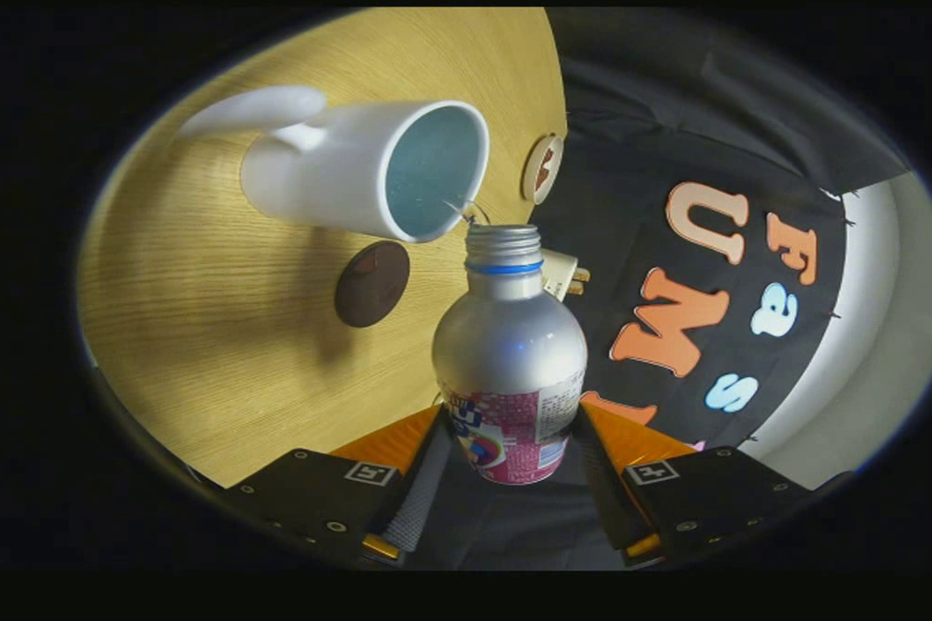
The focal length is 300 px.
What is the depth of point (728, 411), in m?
0.717
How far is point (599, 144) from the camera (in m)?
0.807
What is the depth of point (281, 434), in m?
0.169
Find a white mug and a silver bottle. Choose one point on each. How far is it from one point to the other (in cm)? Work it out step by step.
White mug: pixel (368, 171), depth: about 8.7 cm
Silver bottle: pixel (508, 345), depth: about 10.4 cm
Difference across the image: about 8.5 cm
Depth difference = 10.4 - 8.7 = 1.7 cm
Straight-line distance = sqrt(difference across the image^2 + depth difference^2) = sqrt(8.5^2 + 1.7^2) = 8.7 cm
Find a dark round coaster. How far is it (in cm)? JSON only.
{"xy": [371, 283], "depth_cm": 25.9}
